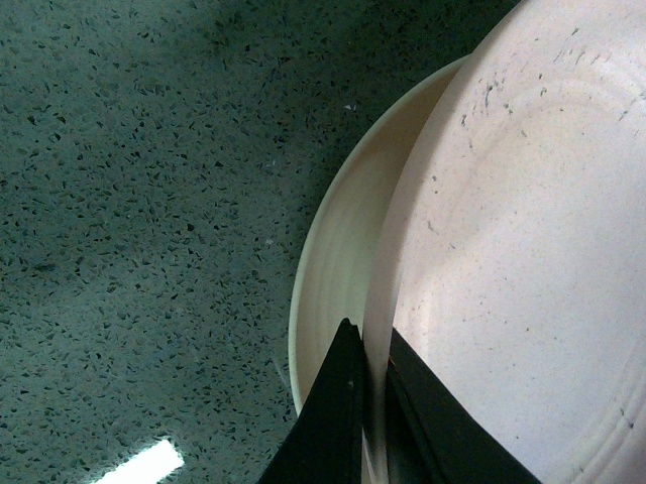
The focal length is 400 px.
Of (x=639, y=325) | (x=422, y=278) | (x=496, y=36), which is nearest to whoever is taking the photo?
(x=496, y=36)

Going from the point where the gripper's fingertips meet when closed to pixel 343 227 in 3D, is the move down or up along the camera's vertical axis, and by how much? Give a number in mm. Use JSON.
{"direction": "up", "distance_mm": 29}

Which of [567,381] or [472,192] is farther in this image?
[567,381]

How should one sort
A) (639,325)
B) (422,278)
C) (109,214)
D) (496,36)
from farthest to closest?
(639,325) → (109,214) → (422,278) → (496,36)

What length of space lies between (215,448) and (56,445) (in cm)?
5.7

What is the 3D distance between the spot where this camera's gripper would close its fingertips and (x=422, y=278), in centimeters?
3.0

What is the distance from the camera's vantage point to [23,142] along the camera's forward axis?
0.132 m

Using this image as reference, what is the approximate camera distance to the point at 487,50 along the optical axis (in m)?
0.082

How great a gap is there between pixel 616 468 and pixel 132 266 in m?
0.214

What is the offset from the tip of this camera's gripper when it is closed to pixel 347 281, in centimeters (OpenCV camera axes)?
(0.1, -0.8, 5.3)

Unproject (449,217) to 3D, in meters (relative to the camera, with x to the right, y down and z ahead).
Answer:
(0.038, -0.009, 0.120)

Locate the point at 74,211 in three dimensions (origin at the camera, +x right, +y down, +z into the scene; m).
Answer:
(-0.086, -0.013, 0.139)

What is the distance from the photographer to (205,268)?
0.505ft

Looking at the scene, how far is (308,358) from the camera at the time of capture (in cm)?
14.0

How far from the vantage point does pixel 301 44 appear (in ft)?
0.507

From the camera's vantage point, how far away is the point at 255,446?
0.555 ft

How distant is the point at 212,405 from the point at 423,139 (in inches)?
5.24

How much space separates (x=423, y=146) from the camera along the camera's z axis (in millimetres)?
82

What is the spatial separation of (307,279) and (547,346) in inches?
3.65

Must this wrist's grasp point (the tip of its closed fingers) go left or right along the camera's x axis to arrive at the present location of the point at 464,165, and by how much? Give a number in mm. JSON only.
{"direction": "right", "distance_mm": 33}

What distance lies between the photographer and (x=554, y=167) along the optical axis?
13.7cm

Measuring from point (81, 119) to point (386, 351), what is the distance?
0.417 feet

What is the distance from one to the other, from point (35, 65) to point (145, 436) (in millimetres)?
137

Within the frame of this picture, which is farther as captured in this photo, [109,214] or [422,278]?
[109,214]

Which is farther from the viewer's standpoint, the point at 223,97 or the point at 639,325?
the point at 639,325

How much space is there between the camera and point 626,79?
13.9 cm

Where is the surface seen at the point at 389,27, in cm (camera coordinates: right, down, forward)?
(2.7, -9.0, 16.4)
